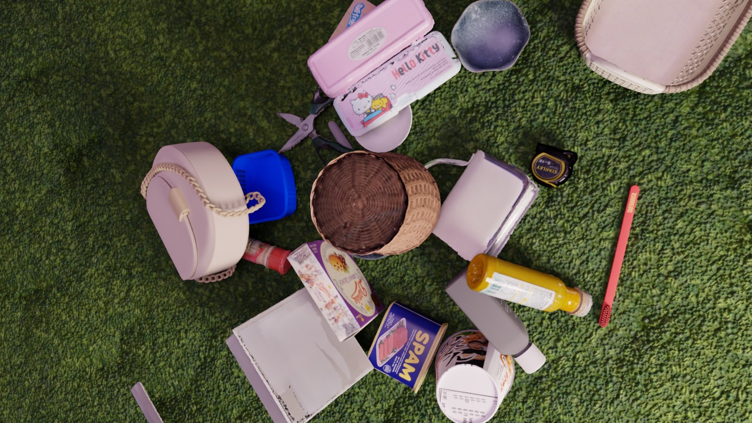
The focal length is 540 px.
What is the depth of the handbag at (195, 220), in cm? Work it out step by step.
Edge pixels: (202, 141), (202, 282)
Physical size ≈ 23.0 cm
Size in pixels = 282 - 141 = 141 px
Depth = focal length · physical size / size in pixels = 540 · 23.0 / 141 = 88.1 cm
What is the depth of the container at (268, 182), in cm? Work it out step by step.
Edge pixels: (256, 151), (277, 220)
Physical size ≈ 12.0 cm
Size in pixels = √((277 - 256)² + (220 - 151)²) = 72 px
Depth = focal length · physical size / size in pixels = 540 · 12.0 / 72 = 90.0 cm
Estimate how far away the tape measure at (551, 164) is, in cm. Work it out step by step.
Edge pixels: (531, 161), (572, 172)
Physical size ≈ 6.3 cm
Size in pixels = √((572 - 531)² + (172 - 161)²) = 42 px
Depth = focal length · physical size / size in pixels = 540 · 6.3 / 42 = 81.0 cm
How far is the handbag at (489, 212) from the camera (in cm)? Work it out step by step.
Edge pixels: (424, 166), (538, 189)
Physical size ≈ 17.8 cm
Size in pixels = √((538 - 424)² + (189 - 166)²) = 116 px
Depth = focal length · physical size / size in pixels = 540 · 17.8 / 116 = 82.9 cm
